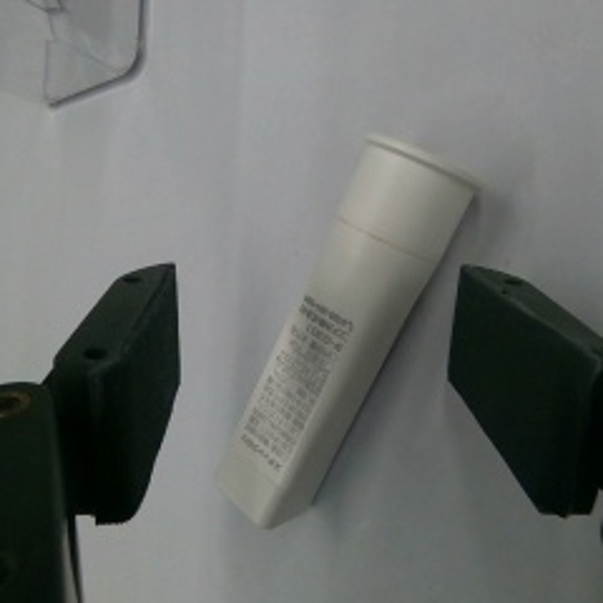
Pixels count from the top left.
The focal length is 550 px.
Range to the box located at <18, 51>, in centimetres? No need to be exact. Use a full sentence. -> In camera coordinates, the box located at <18, 51> has a depth of 17 cm.
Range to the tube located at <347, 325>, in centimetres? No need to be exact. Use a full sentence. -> In camera coordinates, the tube located at <347, 325> has a depth of 12 cm.
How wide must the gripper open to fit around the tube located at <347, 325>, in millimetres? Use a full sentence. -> The tube located at <347, 325> is roughly 23 mm across.
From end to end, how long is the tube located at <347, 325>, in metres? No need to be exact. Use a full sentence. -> The longest visible dimension of the tube located at <347, 325> is 0.09 m.
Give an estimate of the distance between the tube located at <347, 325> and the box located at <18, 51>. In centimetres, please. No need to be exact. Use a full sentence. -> The tube located at <347, 325> and the box located at <18, 51> are 14 cm apart.
